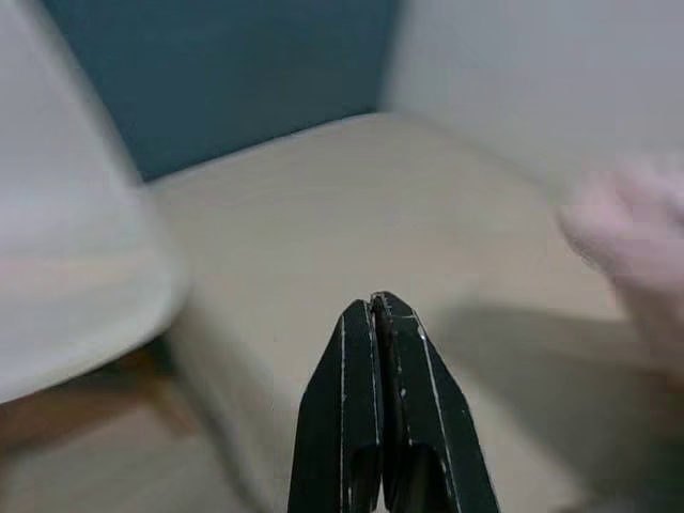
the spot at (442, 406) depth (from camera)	7.3 cm.
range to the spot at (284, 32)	89.5 cm.
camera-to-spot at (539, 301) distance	78.9 cm.
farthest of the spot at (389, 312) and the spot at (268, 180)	The spot at (268, 180).
